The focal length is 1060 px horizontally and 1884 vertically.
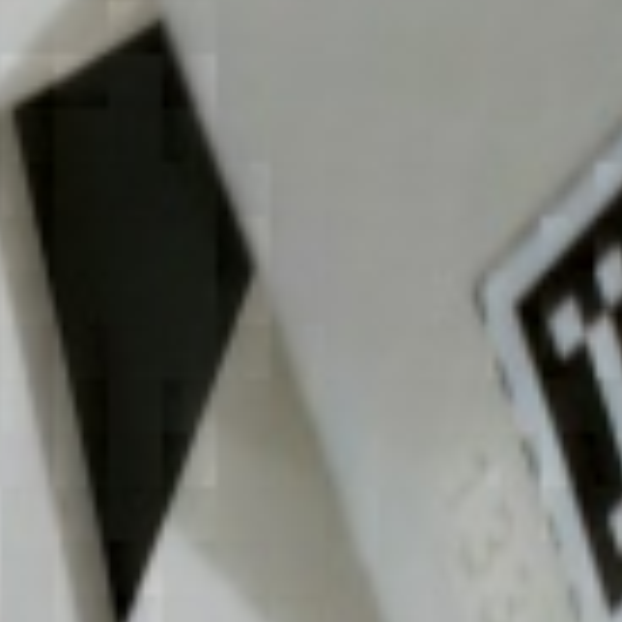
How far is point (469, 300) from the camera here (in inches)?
3.65

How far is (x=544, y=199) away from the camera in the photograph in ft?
0.303

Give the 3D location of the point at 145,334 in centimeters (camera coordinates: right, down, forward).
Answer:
(-4.2, 0.4, 27.6)

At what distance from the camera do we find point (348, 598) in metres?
0.162

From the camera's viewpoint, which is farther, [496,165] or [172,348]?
[172,348]

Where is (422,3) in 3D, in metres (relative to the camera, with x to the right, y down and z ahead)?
(0.009, -0.014, 0.090)

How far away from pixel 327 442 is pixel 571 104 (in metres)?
0.027

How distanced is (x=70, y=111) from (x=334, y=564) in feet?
0.428

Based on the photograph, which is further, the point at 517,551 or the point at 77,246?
the point at 77,246

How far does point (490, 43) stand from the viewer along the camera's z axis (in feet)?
0.298

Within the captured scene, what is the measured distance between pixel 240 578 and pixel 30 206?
0.140 m

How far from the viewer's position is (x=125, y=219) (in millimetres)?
273

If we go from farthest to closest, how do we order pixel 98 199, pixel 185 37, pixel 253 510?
pixel 98 199, pixel 253 510, pixel 185 37

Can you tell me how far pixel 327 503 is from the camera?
0.183 metres

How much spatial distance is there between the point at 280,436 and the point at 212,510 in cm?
3.8

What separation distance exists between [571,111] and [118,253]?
195 mm

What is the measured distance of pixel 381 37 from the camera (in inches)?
3.54

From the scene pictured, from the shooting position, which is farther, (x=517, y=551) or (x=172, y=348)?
(x=172, y=348)

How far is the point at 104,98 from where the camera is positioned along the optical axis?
0.270 m

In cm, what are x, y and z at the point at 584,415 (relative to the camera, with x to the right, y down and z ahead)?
(2.5, 0.5, 9.5)

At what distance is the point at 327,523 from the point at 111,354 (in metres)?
0.114

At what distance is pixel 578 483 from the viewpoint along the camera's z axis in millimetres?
95

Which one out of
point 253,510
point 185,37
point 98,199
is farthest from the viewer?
point 98,199
